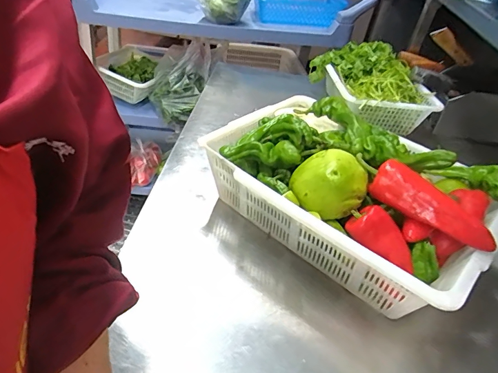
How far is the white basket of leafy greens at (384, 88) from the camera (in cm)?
89.1
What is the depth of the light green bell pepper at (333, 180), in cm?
49.8
